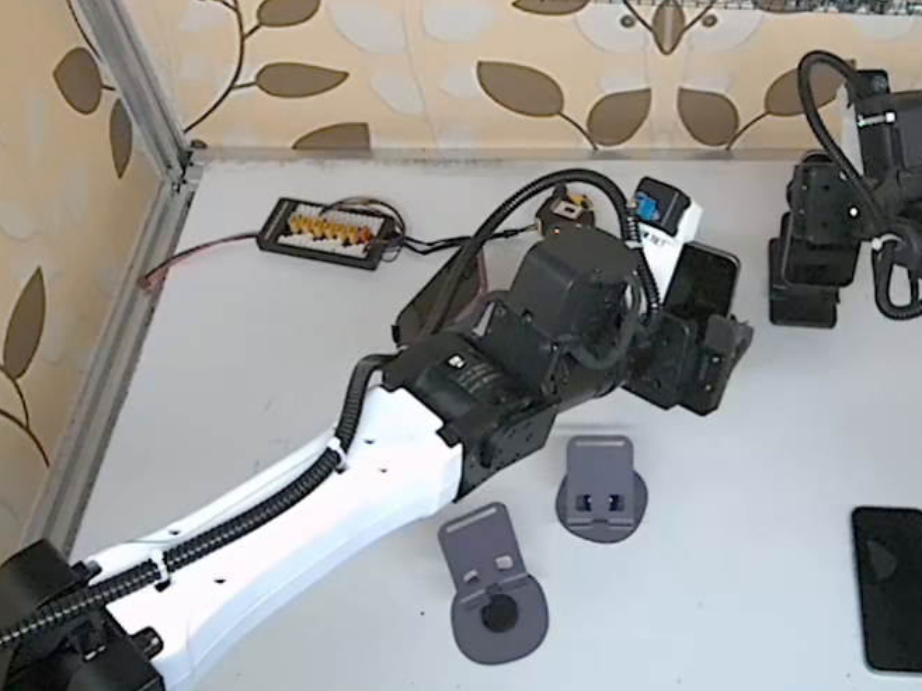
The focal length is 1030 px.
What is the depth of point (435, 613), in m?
0.883
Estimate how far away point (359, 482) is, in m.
0.510
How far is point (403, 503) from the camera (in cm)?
52.5
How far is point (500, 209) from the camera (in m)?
0.724
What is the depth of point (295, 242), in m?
1.137
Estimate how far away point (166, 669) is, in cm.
42.7
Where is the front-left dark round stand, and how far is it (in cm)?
(498, 611), 87.6 cm
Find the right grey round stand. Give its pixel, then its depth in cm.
(601, 497), 90.2 cm
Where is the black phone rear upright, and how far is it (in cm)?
(793, 228), 92.1 cm
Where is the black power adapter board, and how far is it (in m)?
(355, 231), 1.135 m
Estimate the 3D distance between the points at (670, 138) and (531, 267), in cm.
69.1
